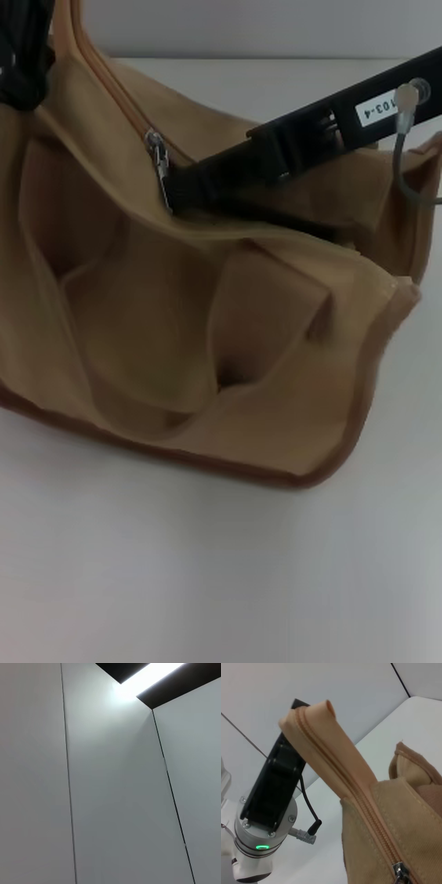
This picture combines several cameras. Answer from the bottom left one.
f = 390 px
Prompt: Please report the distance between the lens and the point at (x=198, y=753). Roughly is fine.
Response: 1067 mm.

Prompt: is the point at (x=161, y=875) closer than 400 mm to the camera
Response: No.

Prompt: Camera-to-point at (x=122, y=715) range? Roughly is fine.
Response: 1029 mm.

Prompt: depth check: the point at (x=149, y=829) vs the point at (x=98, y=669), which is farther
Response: The point at (x=98, y=669).

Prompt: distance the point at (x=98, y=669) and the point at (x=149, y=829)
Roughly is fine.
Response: 442 mm.

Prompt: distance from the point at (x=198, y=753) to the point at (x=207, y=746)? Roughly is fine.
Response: 29 mm.

